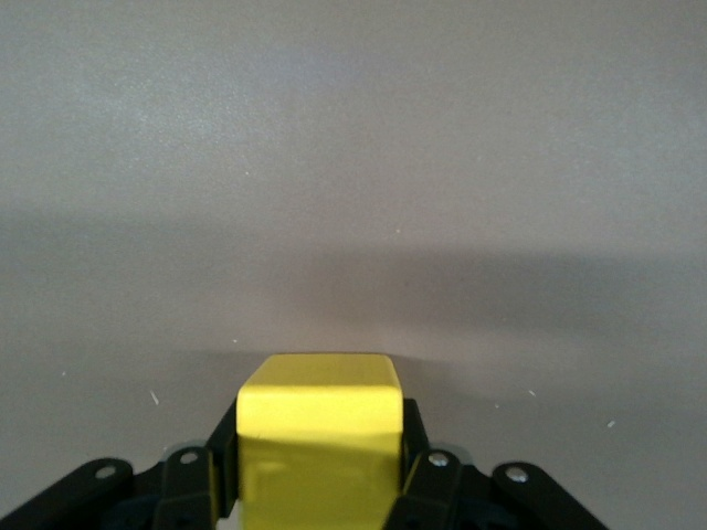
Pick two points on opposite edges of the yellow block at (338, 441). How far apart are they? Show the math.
Real size ≈ 5.0 cm
Opposite edges: (239, 441), (400, 441)
Apparent size = 400 − 239 = 161 px
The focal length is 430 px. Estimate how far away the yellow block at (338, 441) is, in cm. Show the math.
Distance from the camera = focal length × real size ÷ apparent size = 430 × 5.0 ÷ 161 = 13.4 cm
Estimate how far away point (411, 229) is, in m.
0.165
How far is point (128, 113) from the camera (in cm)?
16.0
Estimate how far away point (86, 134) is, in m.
0.161
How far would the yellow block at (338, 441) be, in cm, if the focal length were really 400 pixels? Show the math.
Distance from the camera = focal length × real size ÷ apparent size = 400 × 5.0 ÷ 161 = 12.4 cm
